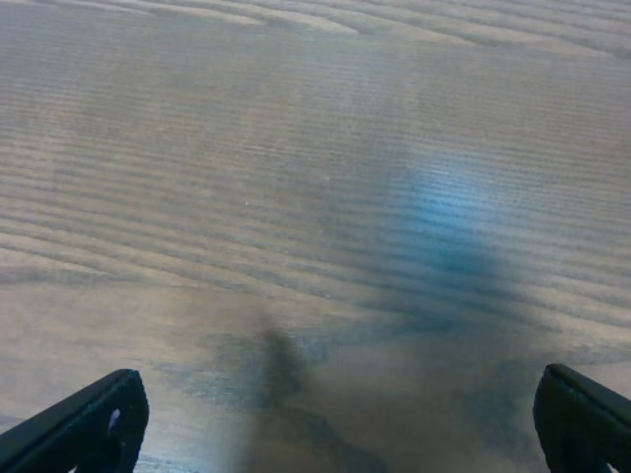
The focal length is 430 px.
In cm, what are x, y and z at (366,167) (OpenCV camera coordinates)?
(2.6, -3.6, 22.1)

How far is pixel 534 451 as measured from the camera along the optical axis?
15.8 centimetres

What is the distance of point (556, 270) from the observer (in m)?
0.19

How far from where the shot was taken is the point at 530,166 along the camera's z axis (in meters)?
0.22

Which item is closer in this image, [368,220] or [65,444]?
[65,444]

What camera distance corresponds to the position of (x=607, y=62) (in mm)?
252

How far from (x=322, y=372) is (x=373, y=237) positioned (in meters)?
0.07

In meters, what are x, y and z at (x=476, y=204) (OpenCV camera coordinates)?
(0.080, -0.016, 0.208)

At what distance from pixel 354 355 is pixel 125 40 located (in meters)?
0.24

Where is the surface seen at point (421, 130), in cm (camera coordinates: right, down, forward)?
(5.8, -5.8, 23.1)

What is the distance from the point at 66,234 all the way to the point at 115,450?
0.498ft

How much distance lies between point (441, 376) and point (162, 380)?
11.4cm

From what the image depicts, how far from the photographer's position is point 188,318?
0.614 feet

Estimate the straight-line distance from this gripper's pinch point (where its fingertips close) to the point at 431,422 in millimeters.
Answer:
90

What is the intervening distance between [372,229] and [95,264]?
0.427ft

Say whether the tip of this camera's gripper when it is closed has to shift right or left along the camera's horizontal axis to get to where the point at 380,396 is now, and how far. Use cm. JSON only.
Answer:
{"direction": "right", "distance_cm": 2.3}

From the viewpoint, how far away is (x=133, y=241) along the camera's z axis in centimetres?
20.6

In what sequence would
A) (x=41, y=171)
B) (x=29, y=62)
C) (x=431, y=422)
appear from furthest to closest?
(x=29, y=62) > (x=41, y=171) > (x=431, y=422)

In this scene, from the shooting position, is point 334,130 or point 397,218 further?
point 334,130

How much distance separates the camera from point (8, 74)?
261mm

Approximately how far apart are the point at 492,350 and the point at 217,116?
18.4 centimetres

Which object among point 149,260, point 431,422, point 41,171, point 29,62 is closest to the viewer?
point 431,422

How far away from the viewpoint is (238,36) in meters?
0.27

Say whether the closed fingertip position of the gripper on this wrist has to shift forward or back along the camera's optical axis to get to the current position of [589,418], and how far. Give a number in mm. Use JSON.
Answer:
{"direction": "back", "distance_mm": 28}

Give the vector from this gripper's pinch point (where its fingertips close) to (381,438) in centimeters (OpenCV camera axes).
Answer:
(2.3, 4.4, 6.7)

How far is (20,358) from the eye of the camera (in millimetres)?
182

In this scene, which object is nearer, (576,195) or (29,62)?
(576,195)
